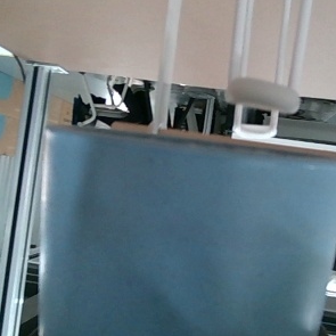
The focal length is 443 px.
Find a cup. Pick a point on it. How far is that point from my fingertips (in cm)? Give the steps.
Where the fingertips would meet: at (185, 328), depth ≈ 16.4 cm
Cup: at (187, 271), depth ≈ 8.9 cm
Ahead = object depth - fingertip depth = 8.9 - 16.4 = -7.5 cm
Right of the fingertips ≈ 0.5 cm
Down from the fingertips ≈ -4.0 cm
Straight-line distance = √(ahead² + right² + down²) = √((-7.5)² + 0.5² + (-4.0)²) = 8.5 cm
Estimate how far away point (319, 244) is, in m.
0.10
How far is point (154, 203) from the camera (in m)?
0.09
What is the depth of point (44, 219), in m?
0.10
